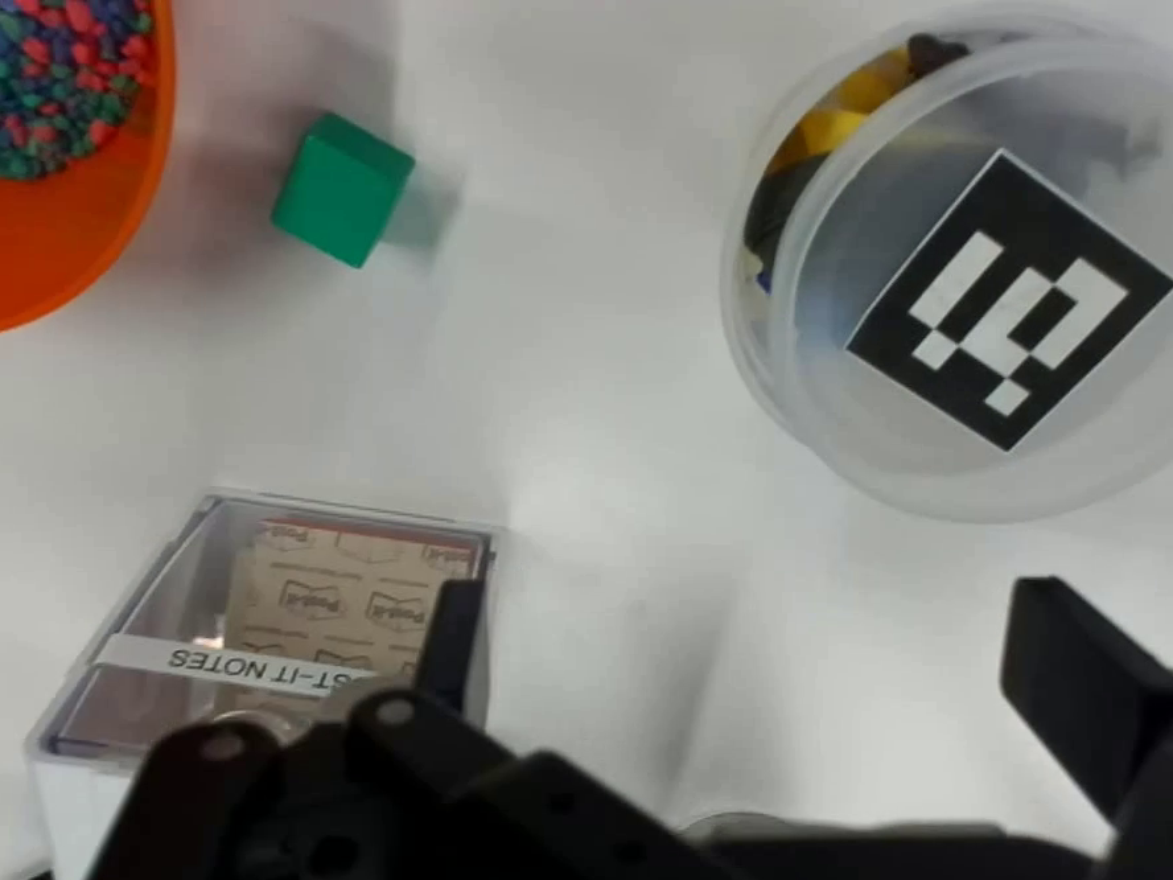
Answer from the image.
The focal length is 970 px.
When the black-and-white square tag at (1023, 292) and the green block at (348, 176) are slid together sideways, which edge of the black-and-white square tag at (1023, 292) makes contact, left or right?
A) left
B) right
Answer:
A
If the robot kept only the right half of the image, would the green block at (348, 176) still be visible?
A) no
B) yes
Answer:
A
